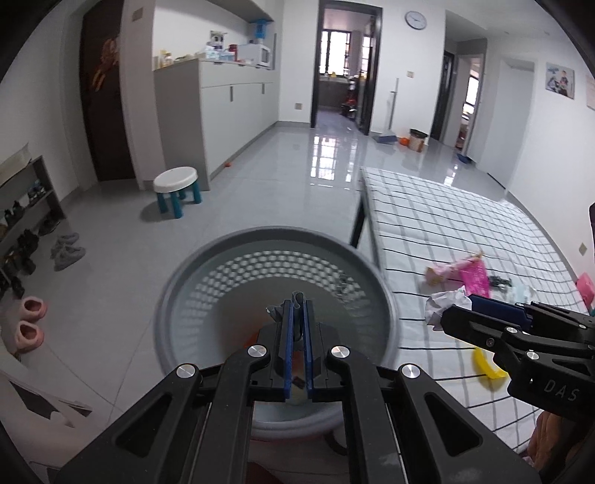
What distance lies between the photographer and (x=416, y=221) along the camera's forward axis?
1.314 feet

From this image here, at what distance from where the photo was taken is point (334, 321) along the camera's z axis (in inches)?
13.67

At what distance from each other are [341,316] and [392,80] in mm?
3182

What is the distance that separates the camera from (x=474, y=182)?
2.073m

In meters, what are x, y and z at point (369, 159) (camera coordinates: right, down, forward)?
(0.705, -0.877, 2.047)

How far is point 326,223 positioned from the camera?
3.869 feet

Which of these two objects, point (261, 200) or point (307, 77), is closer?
point (261, 200)

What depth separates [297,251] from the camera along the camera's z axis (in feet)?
1.103

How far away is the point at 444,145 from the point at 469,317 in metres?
4.909

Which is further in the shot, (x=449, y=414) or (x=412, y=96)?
(x=412, y=96)

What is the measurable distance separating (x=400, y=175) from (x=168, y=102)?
4.253 feet

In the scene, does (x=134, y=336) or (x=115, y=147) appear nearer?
(x=134, y=336)

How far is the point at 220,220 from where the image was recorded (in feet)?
3.725

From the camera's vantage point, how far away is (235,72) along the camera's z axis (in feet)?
4.133

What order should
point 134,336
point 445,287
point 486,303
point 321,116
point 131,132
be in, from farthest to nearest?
point 321,116, point 131,132, point 134,336, point 445,287, point 486,303

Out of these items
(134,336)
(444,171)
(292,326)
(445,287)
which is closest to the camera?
(292,326)

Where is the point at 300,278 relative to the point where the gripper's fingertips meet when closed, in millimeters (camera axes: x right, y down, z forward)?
(4, 13, 234)

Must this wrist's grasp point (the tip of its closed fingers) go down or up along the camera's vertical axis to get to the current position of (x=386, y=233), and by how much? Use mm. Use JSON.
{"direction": "up", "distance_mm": 61}

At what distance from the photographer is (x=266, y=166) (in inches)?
66.74

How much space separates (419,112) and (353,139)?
1.124 metres

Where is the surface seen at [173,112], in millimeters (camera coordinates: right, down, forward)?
(-730, -806, 1019)

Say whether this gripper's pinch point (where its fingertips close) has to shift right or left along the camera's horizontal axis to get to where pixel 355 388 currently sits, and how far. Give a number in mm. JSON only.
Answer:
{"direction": "right", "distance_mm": 18}

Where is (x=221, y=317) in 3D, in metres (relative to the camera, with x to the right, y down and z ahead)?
(-0.121, 0.108, 0.334)

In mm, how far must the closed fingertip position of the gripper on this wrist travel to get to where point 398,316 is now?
146

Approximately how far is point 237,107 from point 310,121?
1669 millimetres

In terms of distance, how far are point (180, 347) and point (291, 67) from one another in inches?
129.26

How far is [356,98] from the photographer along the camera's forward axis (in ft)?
11.821
